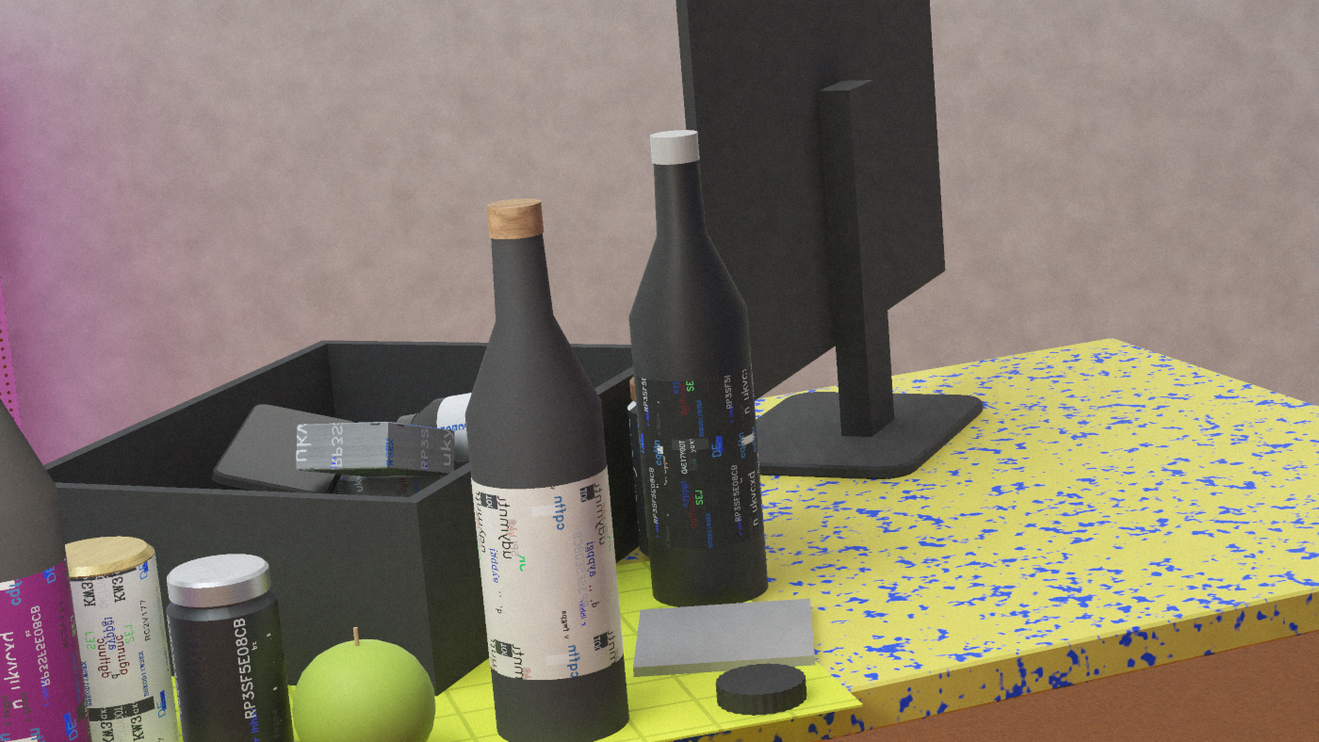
**Question:** Does the camera see the cap at <761, 689> from a shorter distance than the monitor at <823, 213>? Yes or no?
**Answer:** Yes.

**Question:** Quick one: depth of the tile at <724, 637>? Use a full sentence.
**Answer:** Seen from the camera, the tile at <724, 637> lies at a depth of 5.2 feet.

**Question:** the depth at point <961, 214>? Use a full sentence.
**Answer:** The estimated depth of point <961, 214> from the camera is 15.3 feet.

**Question:** Quick one: depth of point <444, 625>? Use a full sentence.
**Answer:** The camera's distance to point <444, 625> comes out to 5.1 feet.

**Question:** I want the one farther from the camera, point <1222, 203> or the box at <375, 449>. Use a full sentence.
**Answer:** In this photo, of point <1222, 203> and the box at <375, 449>, the more distant one is point <1222, 203>.

